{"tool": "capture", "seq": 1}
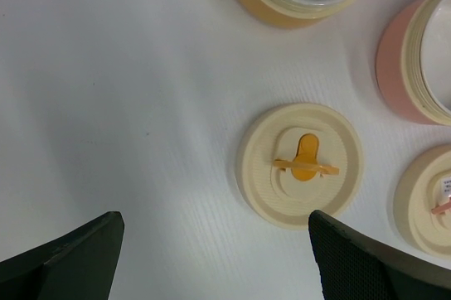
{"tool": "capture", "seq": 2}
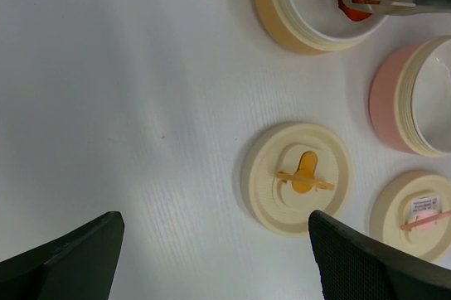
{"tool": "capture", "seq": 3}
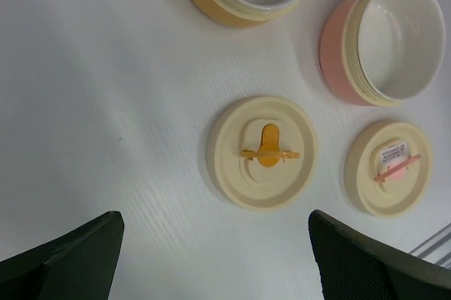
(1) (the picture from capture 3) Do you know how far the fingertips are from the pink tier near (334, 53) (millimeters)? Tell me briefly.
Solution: Around 241 millimeters to the pink tier near (334, 53).
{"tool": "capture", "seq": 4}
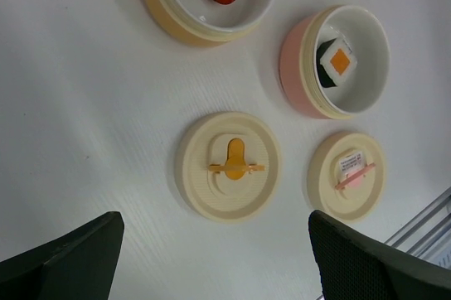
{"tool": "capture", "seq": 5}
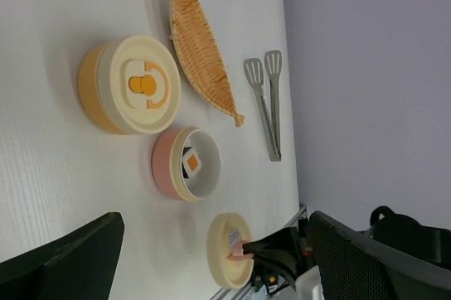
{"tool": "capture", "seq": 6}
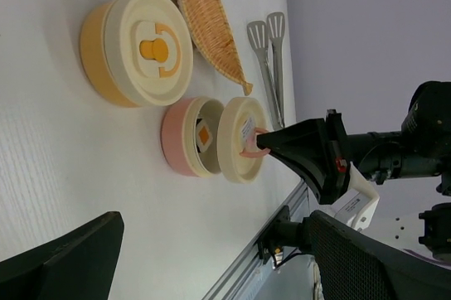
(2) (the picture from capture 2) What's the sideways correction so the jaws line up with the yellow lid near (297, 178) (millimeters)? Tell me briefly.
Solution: 77 millimeters right.
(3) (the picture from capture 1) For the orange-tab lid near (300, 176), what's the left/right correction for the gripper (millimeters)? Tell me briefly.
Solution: About 78 millimeters right, I think.
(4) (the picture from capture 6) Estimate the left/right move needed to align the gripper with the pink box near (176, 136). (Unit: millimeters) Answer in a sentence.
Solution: That's 49 millimeters left.
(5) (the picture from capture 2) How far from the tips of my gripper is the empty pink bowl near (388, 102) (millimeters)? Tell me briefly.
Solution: Around 250 millimeters, I'd say.
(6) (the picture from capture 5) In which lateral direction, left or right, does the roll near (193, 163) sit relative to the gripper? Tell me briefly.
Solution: Left, as far as I can tell.
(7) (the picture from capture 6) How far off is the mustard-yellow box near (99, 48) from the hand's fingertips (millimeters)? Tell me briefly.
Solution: 242 millimeters from the fingertips.
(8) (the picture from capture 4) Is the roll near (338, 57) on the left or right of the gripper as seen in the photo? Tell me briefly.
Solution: Right.
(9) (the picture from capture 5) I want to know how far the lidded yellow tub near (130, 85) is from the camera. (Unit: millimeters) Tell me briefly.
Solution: About 363 millimeters from the camera.
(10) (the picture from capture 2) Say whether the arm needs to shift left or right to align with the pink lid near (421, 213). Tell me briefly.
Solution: Right, as far as I can tell.
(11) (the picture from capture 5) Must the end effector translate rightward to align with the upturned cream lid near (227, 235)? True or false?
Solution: true
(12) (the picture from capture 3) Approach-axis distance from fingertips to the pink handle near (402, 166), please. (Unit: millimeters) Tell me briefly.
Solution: 154 millimeters in the pointing direction.
